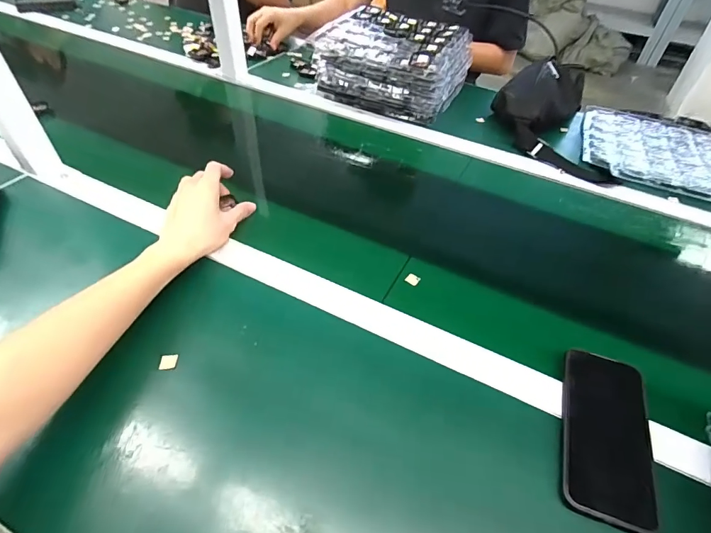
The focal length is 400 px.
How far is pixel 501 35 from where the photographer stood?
107.2 cm

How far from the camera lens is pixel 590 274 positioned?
108.1cm

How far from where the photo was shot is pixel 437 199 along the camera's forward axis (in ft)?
2.898

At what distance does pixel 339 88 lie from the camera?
862 mm

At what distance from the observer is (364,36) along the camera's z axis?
32.40 inches

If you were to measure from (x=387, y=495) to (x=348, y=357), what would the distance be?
156 mm

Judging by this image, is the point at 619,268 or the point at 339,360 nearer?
the point at 339,360

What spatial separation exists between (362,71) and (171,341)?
2.022ft

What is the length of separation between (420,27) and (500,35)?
13.44 inches

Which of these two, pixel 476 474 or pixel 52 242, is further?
pixel 52 242

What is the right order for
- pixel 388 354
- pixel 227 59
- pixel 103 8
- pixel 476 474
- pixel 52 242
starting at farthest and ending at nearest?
pixel 103 8 → pixel 227 59 → pixel 52 242 → pixel 388 354 → pixel 476 474

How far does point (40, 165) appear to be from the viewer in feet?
1.964

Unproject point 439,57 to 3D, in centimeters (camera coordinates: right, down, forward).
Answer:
(16.2, -39.9, 75.5)

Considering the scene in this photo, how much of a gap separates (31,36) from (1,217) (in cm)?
166.4

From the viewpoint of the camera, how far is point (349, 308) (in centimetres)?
48.4

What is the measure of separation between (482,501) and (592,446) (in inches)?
4.80

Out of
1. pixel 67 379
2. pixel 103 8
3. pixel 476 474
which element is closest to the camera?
pixel 67 379

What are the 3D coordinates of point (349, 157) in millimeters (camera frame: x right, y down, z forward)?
(-12, -252, 923)

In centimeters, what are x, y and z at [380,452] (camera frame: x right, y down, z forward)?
(2.9, 21.5, 45.5)

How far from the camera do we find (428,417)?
17.49 inches

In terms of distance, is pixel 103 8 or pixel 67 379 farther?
pixel 103 8

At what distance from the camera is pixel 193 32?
1.096 meters

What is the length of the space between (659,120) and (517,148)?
1.238ft
